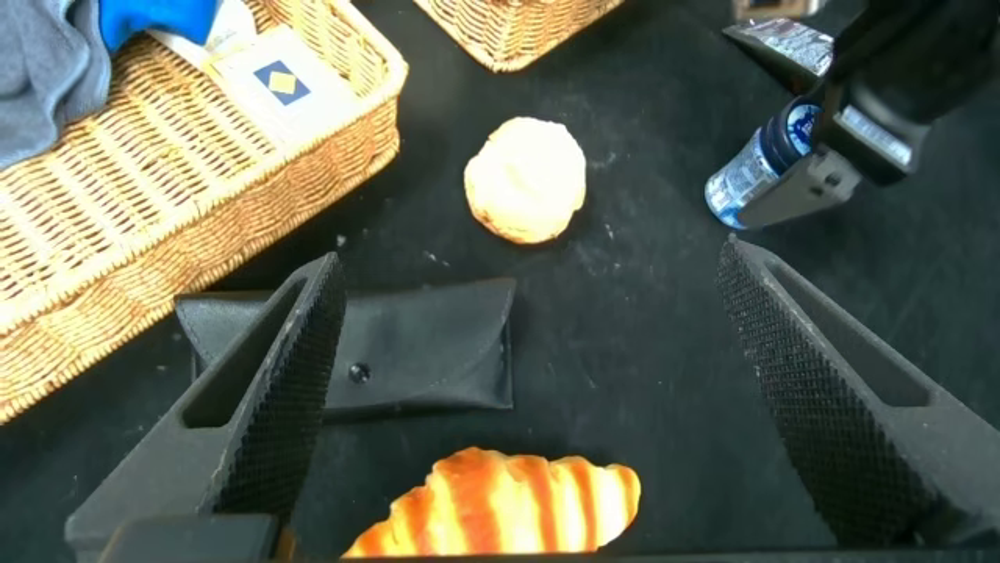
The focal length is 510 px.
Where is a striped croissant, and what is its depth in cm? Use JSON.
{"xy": [497, 502], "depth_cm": 22.4}
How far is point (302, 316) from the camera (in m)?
0.093
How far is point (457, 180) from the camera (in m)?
0.341
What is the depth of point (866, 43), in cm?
25.6
